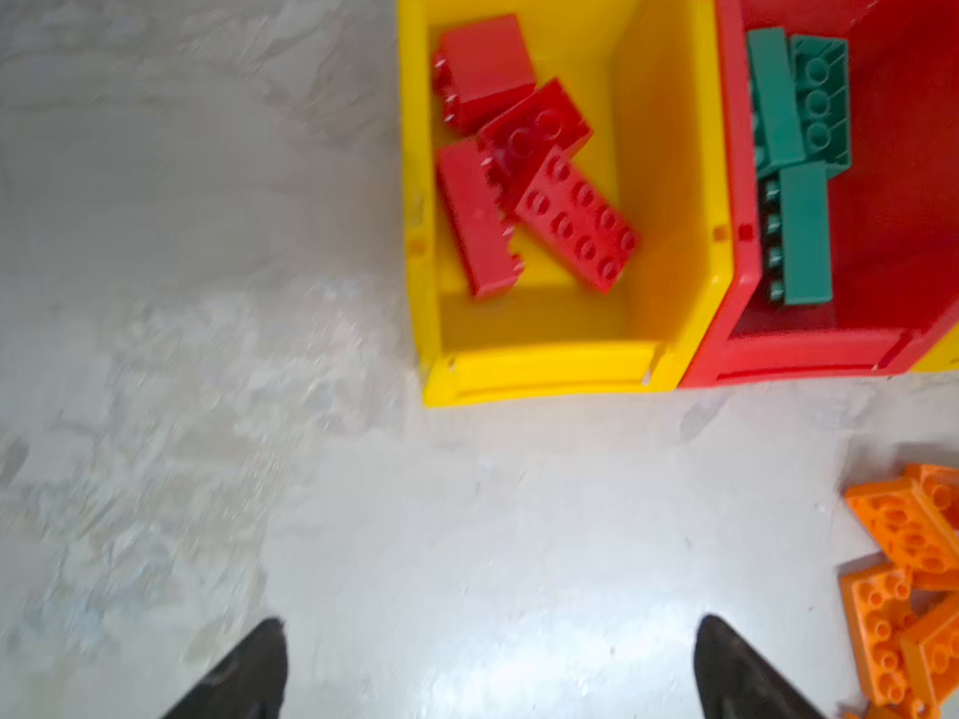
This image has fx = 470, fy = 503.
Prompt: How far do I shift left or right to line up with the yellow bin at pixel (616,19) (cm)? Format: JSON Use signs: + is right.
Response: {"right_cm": 6.5}

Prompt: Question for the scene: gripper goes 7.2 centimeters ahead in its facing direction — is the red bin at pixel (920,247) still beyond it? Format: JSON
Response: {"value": true}

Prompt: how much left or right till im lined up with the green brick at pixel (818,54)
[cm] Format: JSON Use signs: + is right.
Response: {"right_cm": 17.7}

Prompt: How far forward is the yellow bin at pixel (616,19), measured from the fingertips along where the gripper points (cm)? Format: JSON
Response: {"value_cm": 21.0}

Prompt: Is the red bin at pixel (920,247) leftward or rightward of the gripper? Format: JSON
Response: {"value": "right"}

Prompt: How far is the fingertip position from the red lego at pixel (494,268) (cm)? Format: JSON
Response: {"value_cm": 15.1}

